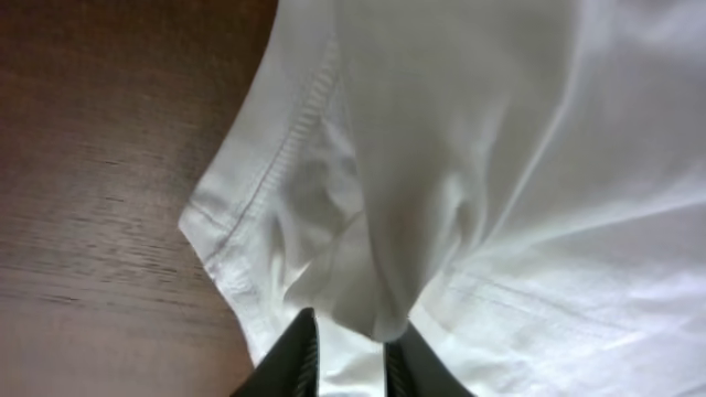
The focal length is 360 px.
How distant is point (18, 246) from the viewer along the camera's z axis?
15.3 cm

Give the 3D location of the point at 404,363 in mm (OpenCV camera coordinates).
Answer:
(9, 30, 66)

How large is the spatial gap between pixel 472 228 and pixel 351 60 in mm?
69

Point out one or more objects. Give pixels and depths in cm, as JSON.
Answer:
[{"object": "white fabric", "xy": [498, 165], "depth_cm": 11.5}]

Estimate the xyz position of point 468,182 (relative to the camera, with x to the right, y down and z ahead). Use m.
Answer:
(0.038, -0.006, 0.118)

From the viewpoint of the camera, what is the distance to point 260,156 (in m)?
0.12

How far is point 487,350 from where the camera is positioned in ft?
0.52

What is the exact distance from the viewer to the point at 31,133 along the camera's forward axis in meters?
0.13

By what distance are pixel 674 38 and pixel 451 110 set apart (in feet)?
0.20

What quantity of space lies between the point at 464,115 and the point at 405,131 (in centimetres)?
1.9

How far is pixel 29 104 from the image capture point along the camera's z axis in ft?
0.40

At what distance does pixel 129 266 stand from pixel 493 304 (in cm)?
15.5

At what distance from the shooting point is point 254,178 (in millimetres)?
122

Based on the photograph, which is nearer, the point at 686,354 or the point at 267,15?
the point at 267,15

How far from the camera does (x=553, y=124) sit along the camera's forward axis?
0.11m

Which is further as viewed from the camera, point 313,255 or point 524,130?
point 313,255

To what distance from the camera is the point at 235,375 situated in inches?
7.37
